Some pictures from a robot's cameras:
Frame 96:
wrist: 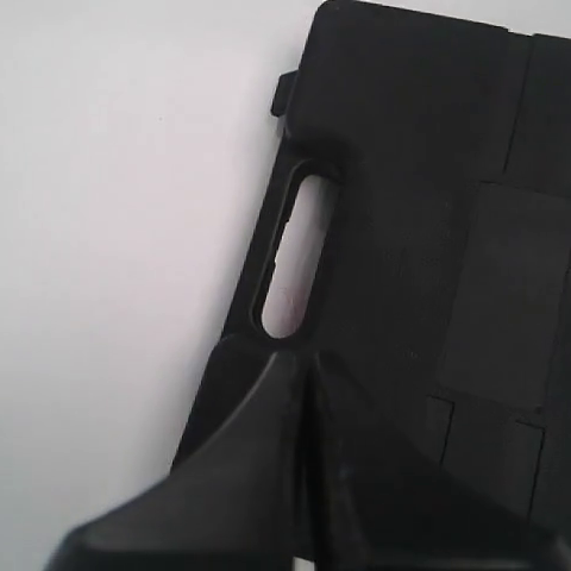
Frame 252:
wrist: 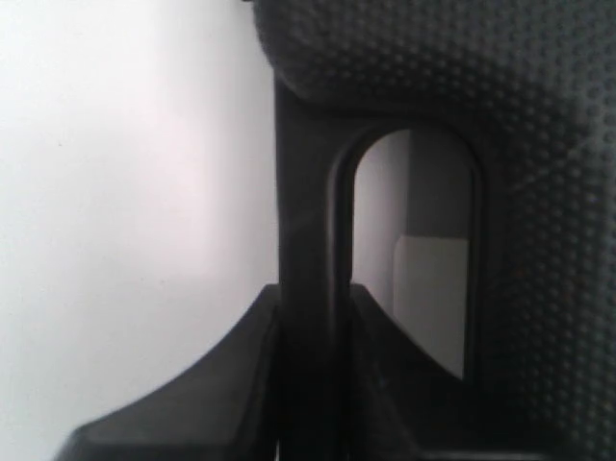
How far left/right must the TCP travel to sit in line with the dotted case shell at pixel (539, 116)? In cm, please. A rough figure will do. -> Right 3 cm
